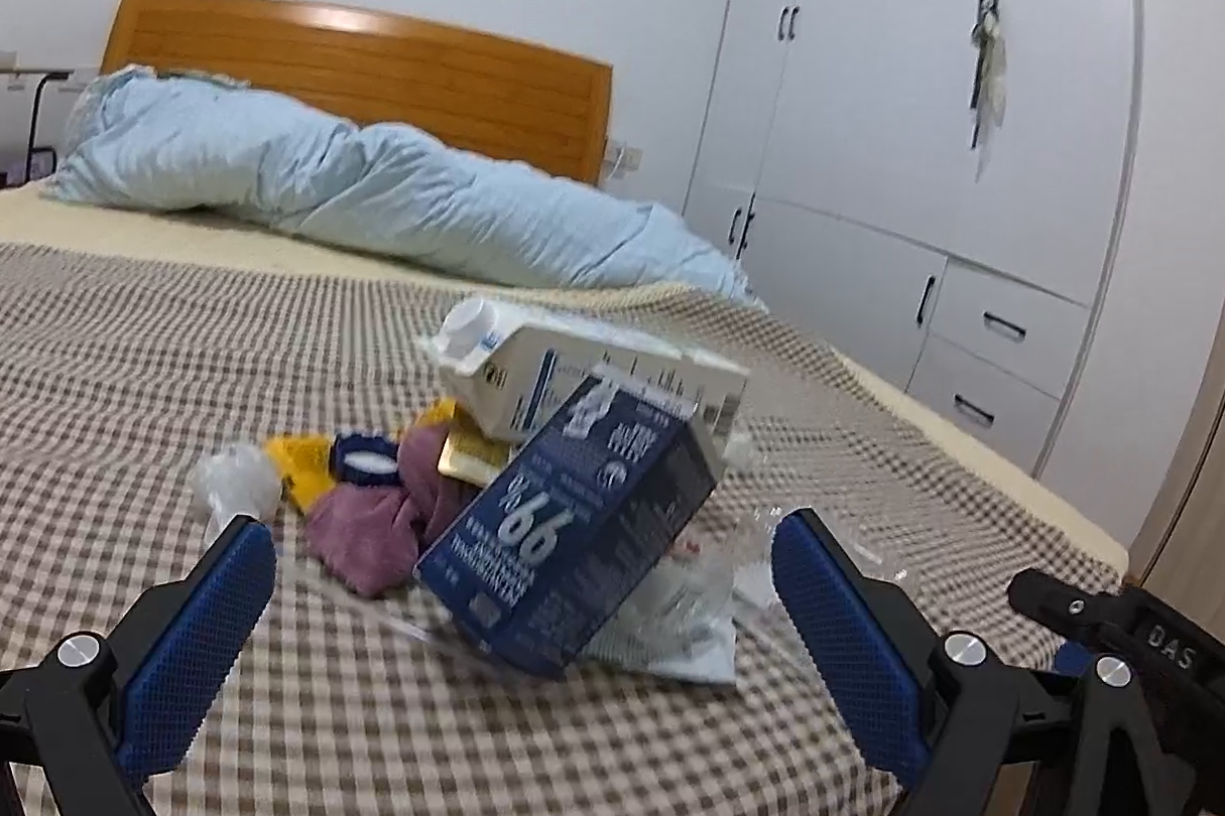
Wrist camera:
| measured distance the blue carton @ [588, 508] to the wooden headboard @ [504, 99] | 202 cm |
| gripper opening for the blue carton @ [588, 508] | 8 cm |
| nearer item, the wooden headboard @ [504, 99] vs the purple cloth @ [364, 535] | the purple cloth |
